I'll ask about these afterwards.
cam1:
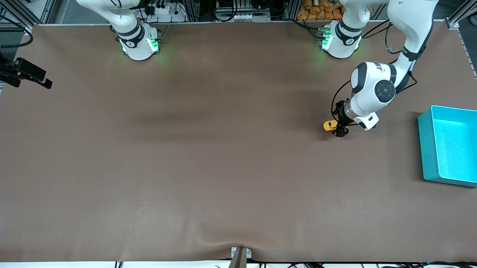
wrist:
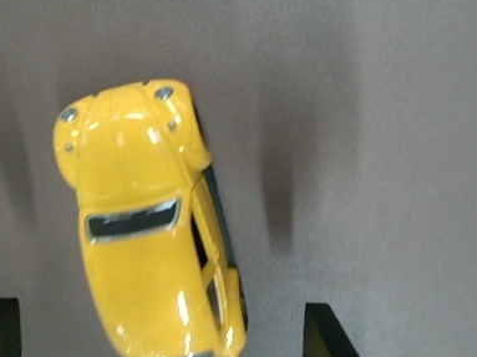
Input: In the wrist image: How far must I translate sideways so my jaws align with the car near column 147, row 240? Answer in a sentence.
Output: My estimate is 0.003 meters left.
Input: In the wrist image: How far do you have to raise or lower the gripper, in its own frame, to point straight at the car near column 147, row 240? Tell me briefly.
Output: 0.036 meters up relative to the gripper axis.
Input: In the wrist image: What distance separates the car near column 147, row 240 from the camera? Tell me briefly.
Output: 0.145 meters from the camera.
